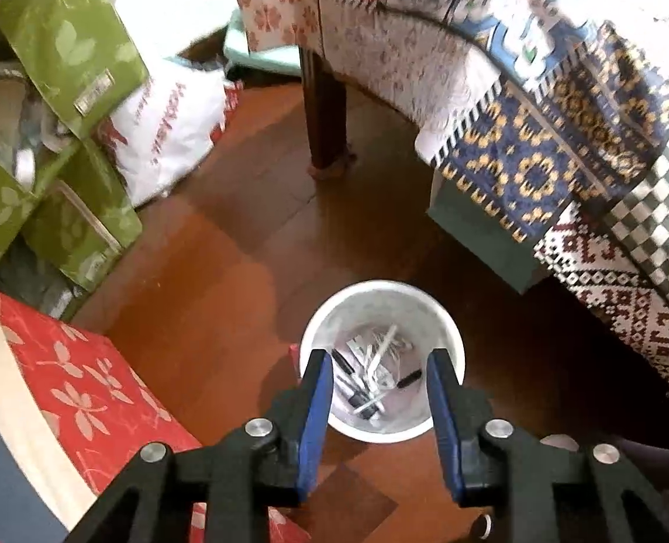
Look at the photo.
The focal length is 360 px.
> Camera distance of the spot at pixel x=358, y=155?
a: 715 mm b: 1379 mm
a
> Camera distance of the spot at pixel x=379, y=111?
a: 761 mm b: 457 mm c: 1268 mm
a
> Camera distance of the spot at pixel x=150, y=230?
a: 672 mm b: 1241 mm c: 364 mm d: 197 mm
a
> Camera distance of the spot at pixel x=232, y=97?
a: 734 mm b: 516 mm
a
